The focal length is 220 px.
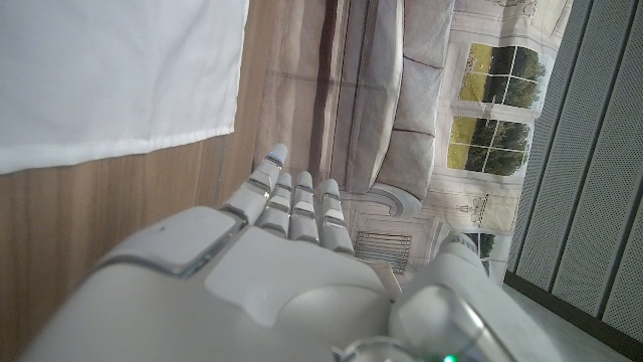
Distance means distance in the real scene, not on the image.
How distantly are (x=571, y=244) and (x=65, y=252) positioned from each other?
67.96 inches

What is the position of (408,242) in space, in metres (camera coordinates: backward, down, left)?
(-0.751, 0.167, -0.279)

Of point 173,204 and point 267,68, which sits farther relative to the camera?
point 267,68

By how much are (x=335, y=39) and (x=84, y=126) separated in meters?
0.619

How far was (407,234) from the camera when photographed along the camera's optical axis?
744 mm

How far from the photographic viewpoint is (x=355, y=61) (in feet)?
2.065

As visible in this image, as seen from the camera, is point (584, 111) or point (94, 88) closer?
point (94, 88)

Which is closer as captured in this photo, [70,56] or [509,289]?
[70,56]

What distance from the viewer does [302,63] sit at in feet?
2.086

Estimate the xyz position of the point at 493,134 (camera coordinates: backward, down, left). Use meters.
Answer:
(-0.688, -0.156, -0.519)

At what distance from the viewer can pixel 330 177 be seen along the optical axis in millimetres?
685

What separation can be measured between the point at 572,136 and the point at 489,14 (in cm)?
102.1

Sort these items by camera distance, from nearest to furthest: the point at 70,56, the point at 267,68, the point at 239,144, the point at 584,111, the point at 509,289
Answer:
the point at 70,56 → the point at 239,144 → the point at 267,68 → the point at 584,111 → the point at 509,289

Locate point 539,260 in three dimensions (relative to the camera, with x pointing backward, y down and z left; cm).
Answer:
(-124.0, 36.8, -118.6)

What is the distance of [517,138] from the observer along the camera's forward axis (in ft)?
2.255

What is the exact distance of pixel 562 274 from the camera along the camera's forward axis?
3.726 feet

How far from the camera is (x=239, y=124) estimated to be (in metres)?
0.472

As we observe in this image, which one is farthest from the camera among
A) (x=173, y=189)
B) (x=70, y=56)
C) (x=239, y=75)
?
(x=239, y=75)

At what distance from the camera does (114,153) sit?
0.561 ft

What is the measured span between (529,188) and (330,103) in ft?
4.599

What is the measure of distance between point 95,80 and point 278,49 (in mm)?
563

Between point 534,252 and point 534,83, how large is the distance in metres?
1.027

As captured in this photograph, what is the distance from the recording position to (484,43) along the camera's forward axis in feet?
2.151
